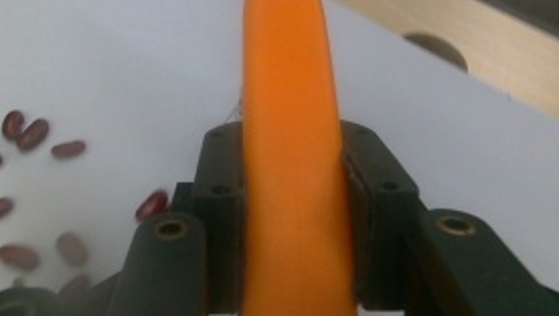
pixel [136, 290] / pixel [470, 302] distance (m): 0.04
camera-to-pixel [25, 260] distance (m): 0.16
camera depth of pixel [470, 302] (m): 0.06
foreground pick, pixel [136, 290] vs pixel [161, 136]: pixel [136, 290]
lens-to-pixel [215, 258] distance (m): 0.08
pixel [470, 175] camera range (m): 0.22
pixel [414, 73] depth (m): 0.25
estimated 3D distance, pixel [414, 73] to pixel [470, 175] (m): 0.07
